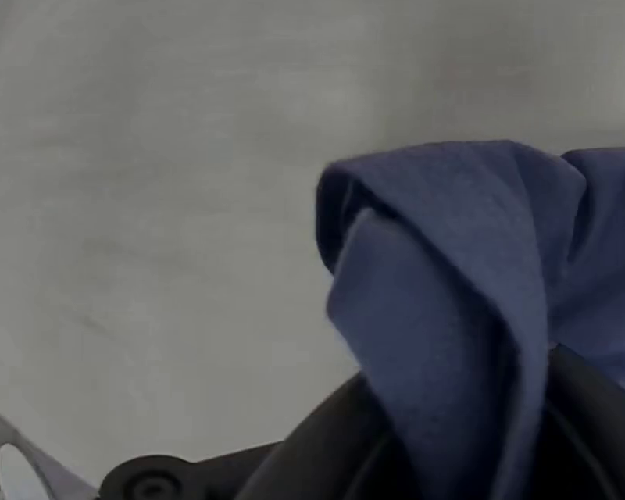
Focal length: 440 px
How far away from the viewer does the spot at <89, 17> sit? No need to be exact. 32cm
Which is closer to the camera if you compare the spot at <176, 183> and the spot at <510, 100>? the spot at <510, 100>
Is the spot at <331, 155> or the spot at <116, 179> the nearer one? the spot at <331, 155>
